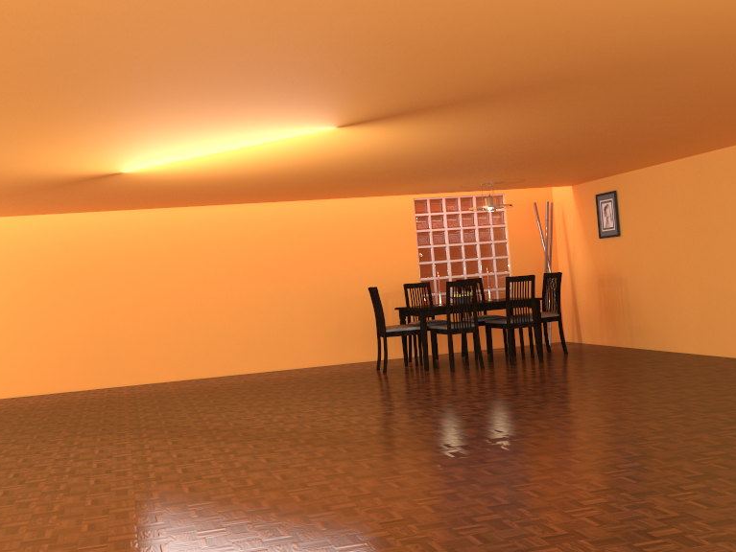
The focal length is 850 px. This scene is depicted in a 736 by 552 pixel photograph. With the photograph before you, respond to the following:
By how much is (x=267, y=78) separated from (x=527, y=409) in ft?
9.39

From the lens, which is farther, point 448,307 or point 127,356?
point 127,356

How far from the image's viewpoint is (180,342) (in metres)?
8.54

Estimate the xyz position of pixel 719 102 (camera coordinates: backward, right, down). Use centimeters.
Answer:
(-486, 196, -98)

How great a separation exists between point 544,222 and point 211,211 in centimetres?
375

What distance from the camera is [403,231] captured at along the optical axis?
30.3 feet

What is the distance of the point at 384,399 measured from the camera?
6.20 m

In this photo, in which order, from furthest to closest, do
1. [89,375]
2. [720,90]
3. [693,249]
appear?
[89,375], [693,249], [720,90]

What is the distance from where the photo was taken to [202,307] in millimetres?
8612

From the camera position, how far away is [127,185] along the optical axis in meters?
6.25

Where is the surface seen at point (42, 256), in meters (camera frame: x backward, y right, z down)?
(-8.19, -3.19, -0.19)

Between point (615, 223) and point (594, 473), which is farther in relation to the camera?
point (615, 223)

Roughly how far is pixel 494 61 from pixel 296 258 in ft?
18.5

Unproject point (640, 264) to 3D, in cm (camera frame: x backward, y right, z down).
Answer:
(-827, 260, -11)

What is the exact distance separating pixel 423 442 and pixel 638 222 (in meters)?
4.60

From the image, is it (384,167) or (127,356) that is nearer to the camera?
(384,167)

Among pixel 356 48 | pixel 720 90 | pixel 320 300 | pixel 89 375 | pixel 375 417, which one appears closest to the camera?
pixel 356 48

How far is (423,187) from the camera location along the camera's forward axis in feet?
26.8

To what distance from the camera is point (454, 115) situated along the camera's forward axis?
4565mm

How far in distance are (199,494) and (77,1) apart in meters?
2.18

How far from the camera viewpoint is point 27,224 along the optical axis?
321 inches

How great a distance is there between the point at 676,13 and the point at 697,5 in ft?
0.30

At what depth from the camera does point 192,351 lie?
8572 mm
